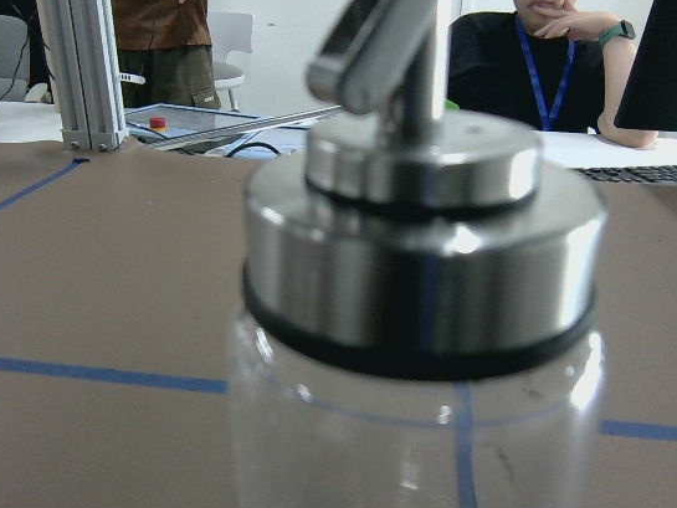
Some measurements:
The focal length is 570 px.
quick check: the spot at x=107, y=102 or the spot at x=562, y=16 closer to cam?
the spot at x=107, y=102
Guess how far the spot at x=471, y=56 is from the lens. (in inches)
~53.8 inches
So how far is the spot at x=562, y=16 from the spot at x=581, y=446? (in inches)
~48.4 inches
Between the spot at x=385, y=186 and the spot at x=107, y=102, how far is it? (in inches)
~19.3 inches
Is the separation between the spot at x=194, y=431 and the camera under 5 inches? Reply YES or NO.
NO
Is the distance from the camera to the spot at x=581, y=446 greater than the distance to the spot at x=548, y=111? Reply YES or NO.
NO
